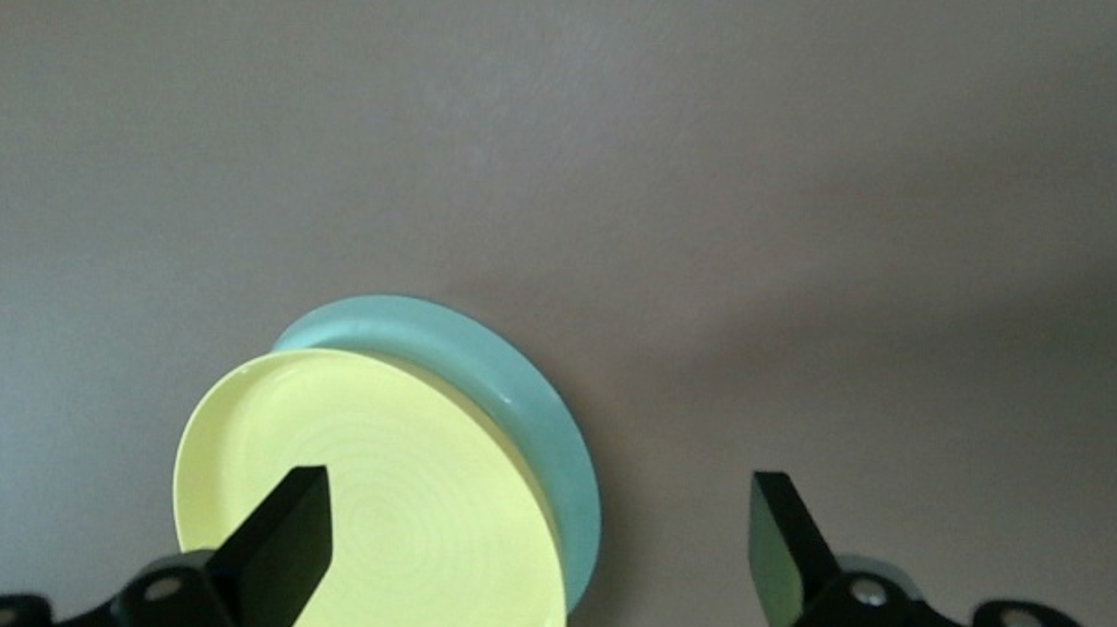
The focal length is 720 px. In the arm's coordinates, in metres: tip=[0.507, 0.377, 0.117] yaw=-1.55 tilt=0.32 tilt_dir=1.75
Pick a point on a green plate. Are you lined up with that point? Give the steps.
Green plate: pixel (547, 419)
Where the gripper would land: (660, 333)
Gap right in the image ≈ -0.043 m
Gap up in the image ≈ -0.034 m
Image right, in the arm's axes = (cos(yaw), sin(yaw)) = (cos(-1.55), sin(-1.55)) = (0.021, -1.000)
Image up, in the arm's axes = (-sin(yaw), cos(yaw)) = (1.000, 0.021)
Move = gap right × image right + gap up × image up = -0.043 × (0.021, -1.000) + (-0.034) × (1.000, 0.021) = (-0.035, 0.042) m
New position = tip + move = (0.507, 0.377) + (-0.035, 0.042) = (0.472, 0.419) m
Distance to move = √((-0.035)² + 0.042²) = 0.055 m
Lined up (within 0.02 m)? 0.055 ≥ 0.02, so no
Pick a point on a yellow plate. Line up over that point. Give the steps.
Yellow plate: pixel (397, 519)
Where the gripper would land: (660, 333)
Gap right in the image ≈ -0.110 m
Gap up in the image ≈ -0.086 m
Image right, in the arm's axes = (cos(yaw), sin(yaw)) = (cos(-1.55), sin(-1.55)) = (0.021, -1.000)
Image up, in the arm's axes = (-sin(yaw), cos(yaw)) = (1.000, 0.021)
Move = gap right × image right + gap up × image up = -0.110 × (0.021, -1.000) + (-0.086) × (1.000, 0.021) = (-0.088, 0.108) m
New position = tip + move = (0.507, 0.377) + (-0.088, 0.108) = (0.419, 0.485) m
Distance to move = √((-0.088)² + 0.108²) = 0.139 m
Lined up before the move (within 0.02 m)? 0.139 ≥ 0.02, so no
